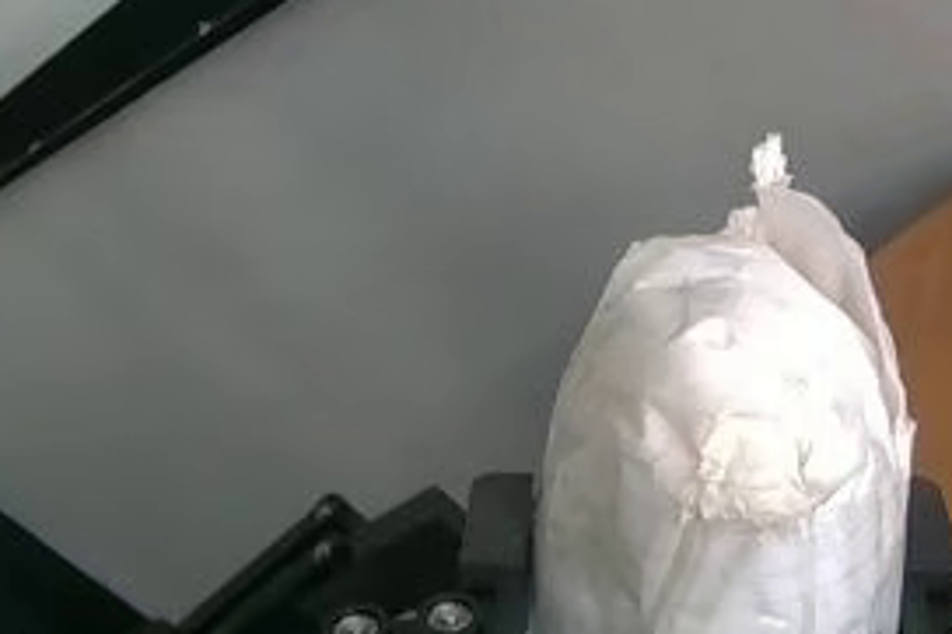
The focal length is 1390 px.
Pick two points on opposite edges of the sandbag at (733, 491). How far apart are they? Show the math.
Real span ≈ 4.1 cm
Edges: (544, 455), (905, 524)
Span in the image = sqrt((905 - 544)^2 + (524 - 455)^2) = 368 px
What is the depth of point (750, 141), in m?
0.735
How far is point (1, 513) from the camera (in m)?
2.113
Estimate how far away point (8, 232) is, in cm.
127.0
